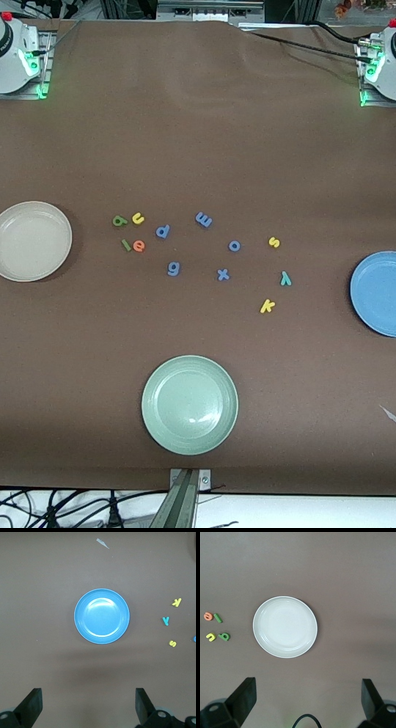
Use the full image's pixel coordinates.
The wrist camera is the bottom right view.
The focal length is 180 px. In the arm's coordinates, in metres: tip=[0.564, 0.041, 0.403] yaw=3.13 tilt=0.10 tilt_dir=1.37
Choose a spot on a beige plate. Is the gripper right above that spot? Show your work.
Beige plate: pixel (285, 626)
Where the gripper would land: (319, 608)
Offset right in the image ≈ -0.111 m
Offset up in the image ≈ -0.056 m
Image right, in the arm's axes = (cos(yaw), sin(yaw)) = (cos(3.13), sin(3.13)) = (-1.000, 0.012)
Image up, in the arm's axes = (-sin(yaw), cos(yaw)) = (-0.012, -1.000)
Move = offset right × image right + offset up × image up = -0.111 × (-1.000, 0.012) + (-0.056) × (-0.012, -1.000) = (0.112, 0.055) m
Target = tip + move = (0.564, 0.041) + (0.112, 0.055) = (0.676, 0.096) m
Distance to move = √(0.112² + 0.055²) = 0.125 m
Lined up (within 0.02 m)? 0.125 ≥ 0.02, so no
